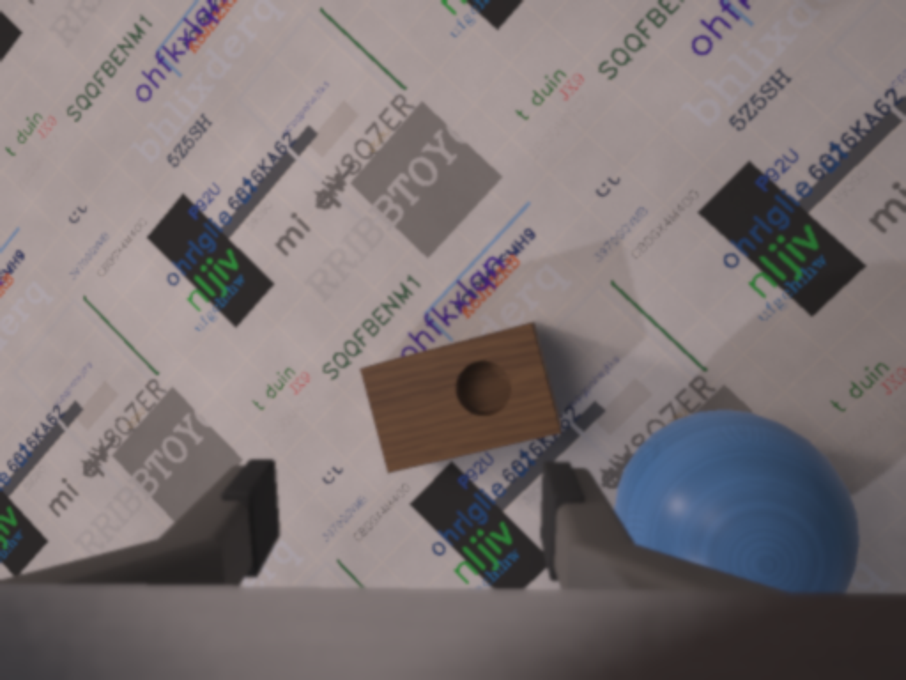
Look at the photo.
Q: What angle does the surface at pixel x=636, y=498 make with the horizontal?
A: approximately 68°
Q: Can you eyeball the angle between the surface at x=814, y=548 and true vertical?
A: approximately 67°
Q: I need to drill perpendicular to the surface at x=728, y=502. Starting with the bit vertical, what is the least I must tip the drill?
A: approximately 30°
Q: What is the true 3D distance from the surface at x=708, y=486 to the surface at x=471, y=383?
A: approximately 0.090 m
